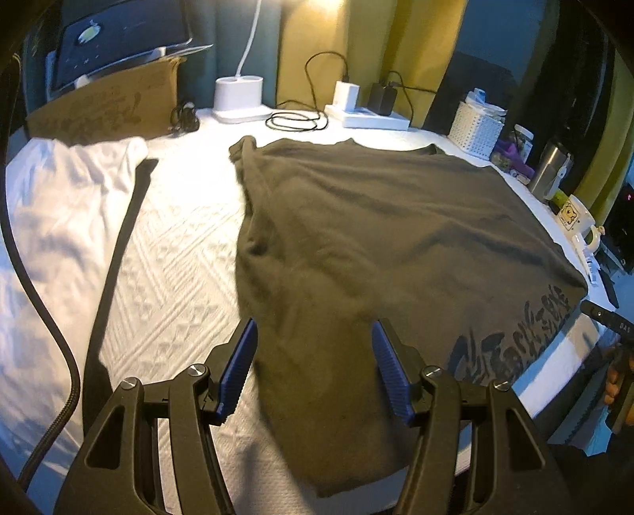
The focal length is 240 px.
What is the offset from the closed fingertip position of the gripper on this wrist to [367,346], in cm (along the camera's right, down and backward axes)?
(3.0, 1.3, -0.1)

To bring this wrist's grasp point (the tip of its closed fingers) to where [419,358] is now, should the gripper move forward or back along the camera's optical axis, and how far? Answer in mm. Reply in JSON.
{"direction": "back", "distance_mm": 49}

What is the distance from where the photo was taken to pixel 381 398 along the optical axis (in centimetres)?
11.2

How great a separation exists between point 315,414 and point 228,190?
8.14 inches

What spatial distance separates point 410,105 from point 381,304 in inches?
19.88

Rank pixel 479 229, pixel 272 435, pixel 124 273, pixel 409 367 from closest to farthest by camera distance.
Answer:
pixel 409 367
pixel 272 435
pixel 124 273
pixel 479 229

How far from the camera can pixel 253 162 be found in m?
0.22

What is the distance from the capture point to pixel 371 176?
268 mm

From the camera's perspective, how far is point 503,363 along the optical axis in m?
0.14

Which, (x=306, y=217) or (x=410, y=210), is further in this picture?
(x=410, y=210)

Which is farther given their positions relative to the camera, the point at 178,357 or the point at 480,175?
the point at 480,175

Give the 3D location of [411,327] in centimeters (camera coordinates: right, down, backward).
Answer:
(6.1, 4.2, -14.4)

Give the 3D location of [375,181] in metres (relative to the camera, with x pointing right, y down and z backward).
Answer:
(0.068, -0.093, -0.263)

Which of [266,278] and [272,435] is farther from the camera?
[266,278]

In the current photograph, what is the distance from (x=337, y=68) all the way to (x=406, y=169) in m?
0.25

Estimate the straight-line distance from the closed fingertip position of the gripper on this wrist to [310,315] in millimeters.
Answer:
15

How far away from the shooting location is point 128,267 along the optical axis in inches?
5.82

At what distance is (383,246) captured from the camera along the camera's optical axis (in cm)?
18.4

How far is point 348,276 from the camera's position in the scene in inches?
6.33

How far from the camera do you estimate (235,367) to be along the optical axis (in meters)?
0.08

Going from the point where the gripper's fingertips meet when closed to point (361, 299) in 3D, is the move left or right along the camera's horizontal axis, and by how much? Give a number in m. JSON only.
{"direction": "right", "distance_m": 0.029}

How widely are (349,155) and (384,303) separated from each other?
0.22m

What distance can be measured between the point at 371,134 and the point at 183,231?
364mm

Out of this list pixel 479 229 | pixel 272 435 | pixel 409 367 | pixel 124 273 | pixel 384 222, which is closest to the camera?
pixel 409 367

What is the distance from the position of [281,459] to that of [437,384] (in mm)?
90

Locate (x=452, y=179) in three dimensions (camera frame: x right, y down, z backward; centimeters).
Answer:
(21.2, -12.9, -31.9)

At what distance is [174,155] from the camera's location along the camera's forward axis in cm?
25.4
